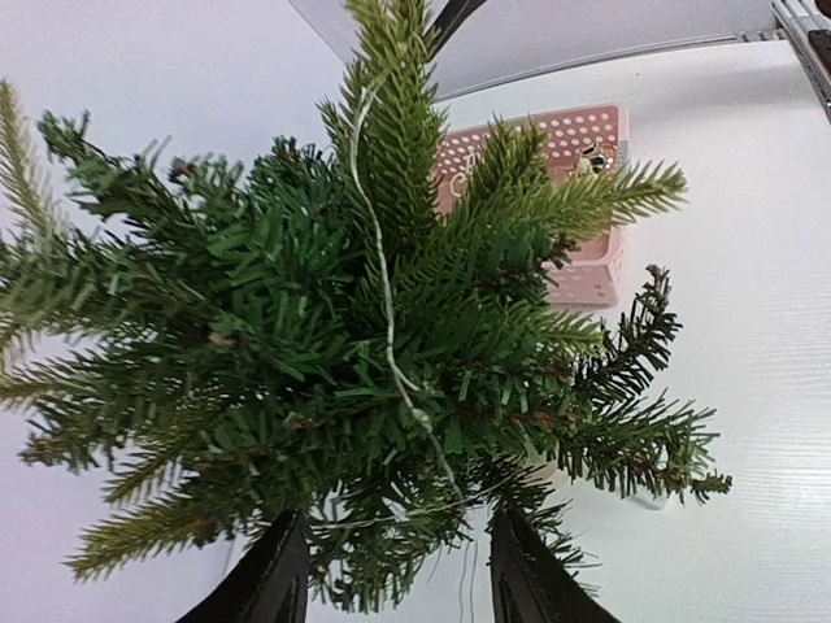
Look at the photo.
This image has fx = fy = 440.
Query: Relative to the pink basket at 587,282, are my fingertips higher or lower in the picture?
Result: Lower.
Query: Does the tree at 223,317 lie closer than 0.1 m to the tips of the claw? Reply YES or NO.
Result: YES.
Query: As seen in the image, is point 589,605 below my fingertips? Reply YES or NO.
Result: YES.
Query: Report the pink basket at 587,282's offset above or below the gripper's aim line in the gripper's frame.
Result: 0.050 m down.
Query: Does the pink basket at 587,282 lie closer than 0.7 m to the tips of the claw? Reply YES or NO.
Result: YES.
